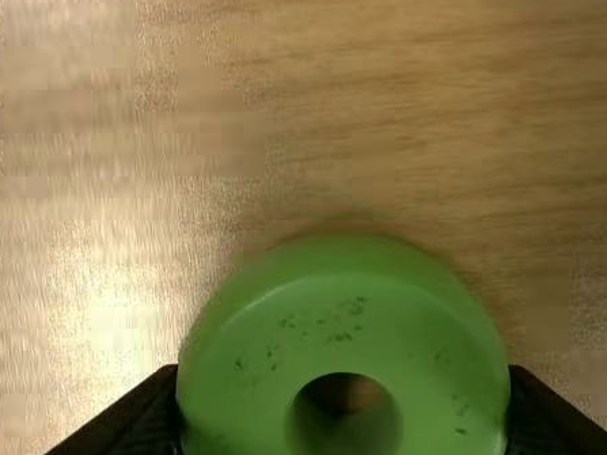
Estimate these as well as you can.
Q: What is the depth value of point (496, 230) (millimetres)?
A: It's about 91mm away.
Q: need distance point (177, 101) to point (23, 404)
(in millimetres)
A: Approximately 63mm.
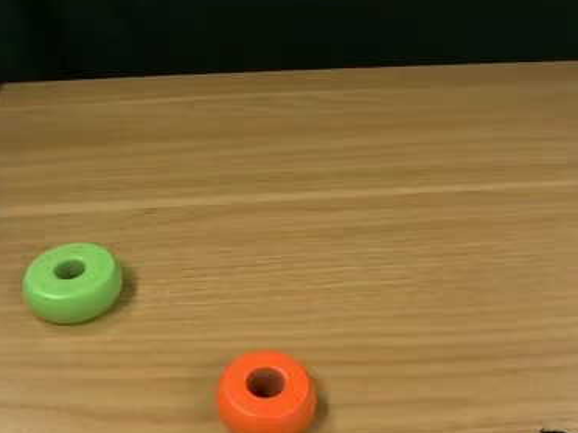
Q: What is the depth value of point (501, 401) (millimetres)?
A: It's about 282mm away.
Q: need distance point (384, 72) to point (275, 19)
(in millimetres)
A: Approximately 154mm.
